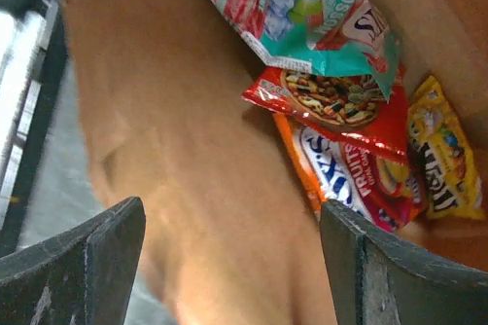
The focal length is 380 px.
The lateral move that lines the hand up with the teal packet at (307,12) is 5 cm right.
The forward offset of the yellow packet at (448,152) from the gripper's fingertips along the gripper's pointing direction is 13 cm.
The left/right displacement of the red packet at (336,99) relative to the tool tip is 7 cm right.
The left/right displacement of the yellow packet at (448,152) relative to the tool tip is 17 cm right.
